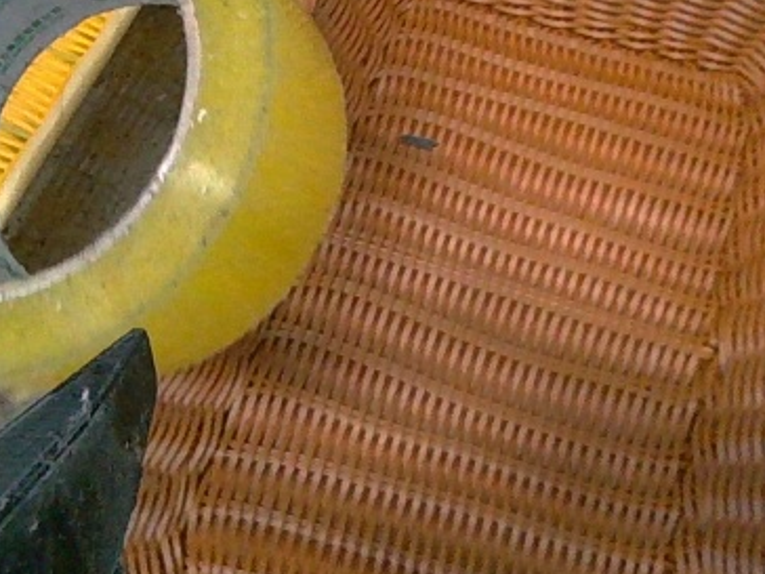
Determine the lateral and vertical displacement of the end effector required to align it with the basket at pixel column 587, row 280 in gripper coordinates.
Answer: right by 0.061 meters; down by 0.144 meters
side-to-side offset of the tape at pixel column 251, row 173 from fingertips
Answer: left by 0.037 meters
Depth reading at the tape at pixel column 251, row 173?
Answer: 0.147 meters
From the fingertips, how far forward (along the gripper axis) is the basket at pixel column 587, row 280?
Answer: 0.199 meters
